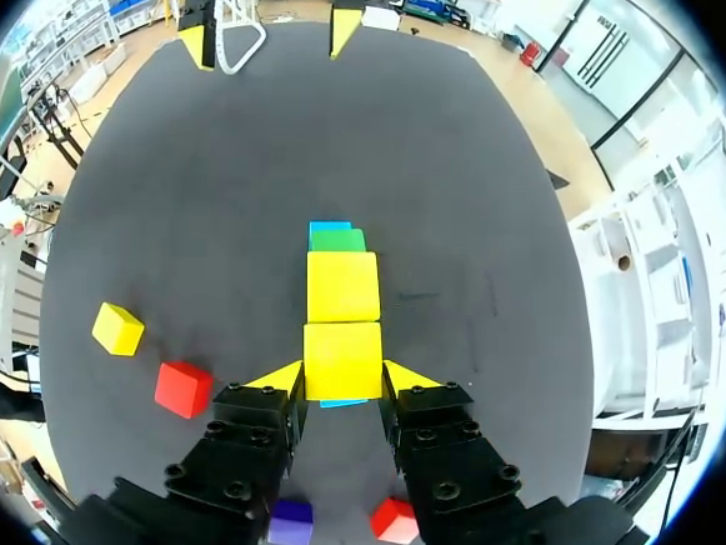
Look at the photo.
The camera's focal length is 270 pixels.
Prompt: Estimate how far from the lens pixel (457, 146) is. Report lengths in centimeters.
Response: 27.2 cm

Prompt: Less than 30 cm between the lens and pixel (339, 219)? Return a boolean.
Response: True

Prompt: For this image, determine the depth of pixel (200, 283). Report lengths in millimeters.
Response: 176 mm

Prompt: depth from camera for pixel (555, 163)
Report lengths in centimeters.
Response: 164.5 cm

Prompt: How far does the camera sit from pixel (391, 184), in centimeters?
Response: 23.2 cm

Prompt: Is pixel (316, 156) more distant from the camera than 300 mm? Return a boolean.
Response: False

